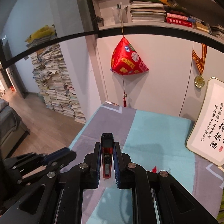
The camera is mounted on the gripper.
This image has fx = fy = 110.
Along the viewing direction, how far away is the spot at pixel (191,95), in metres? Approximately 0.476 metres.
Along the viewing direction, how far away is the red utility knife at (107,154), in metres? Approximately 0.117 metres.
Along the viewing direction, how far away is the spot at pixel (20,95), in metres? Approximately 2.346 metres.
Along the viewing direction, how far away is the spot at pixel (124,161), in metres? Approximately 0.085 metres.
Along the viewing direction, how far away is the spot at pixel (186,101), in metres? Approximately 0.512 metres.
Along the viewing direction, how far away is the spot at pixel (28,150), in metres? Approximately 0.935 metres.
